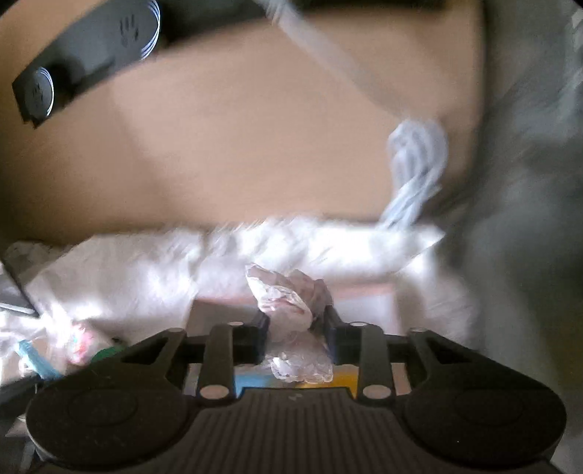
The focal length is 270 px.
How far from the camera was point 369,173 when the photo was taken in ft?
0.828

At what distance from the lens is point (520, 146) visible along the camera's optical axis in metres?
0.136

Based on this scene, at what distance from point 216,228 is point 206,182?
60mm

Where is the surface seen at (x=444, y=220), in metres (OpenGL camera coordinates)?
(0.154, 0.017, -0.247)

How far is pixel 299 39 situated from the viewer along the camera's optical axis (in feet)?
0.605

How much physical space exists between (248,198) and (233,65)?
138mm

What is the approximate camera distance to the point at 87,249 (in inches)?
11.86

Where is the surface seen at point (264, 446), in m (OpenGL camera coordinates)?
(-0.005, -0.036, -0.038)

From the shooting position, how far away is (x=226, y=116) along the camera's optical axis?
23.4 centimetres

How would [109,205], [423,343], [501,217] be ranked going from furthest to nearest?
[109,205] → [501,217] → [423,343]

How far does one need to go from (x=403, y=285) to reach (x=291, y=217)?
0.136 metres

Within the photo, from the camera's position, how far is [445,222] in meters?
0.247

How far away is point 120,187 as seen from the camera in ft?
0.950

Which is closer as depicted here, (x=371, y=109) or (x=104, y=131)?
(x=371, y=109)

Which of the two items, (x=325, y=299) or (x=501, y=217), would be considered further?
(x=501, y=217)

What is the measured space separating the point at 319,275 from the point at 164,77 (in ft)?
0.836

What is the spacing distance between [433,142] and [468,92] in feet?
0.268

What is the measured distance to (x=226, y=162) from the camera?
0.263 m

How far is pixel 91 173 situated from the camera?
27.8 centimetres

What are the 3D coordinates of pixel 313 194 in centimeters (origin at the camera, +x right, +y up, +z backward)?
(2.2, 4.3, -27.6)

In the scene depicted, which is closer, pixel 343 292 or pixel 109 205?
pixel 343 292

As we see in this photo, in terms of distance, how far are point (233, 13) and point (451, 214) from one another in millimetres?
271

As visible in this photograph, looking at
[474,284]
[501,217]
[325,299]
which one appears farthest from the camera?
[474,284]
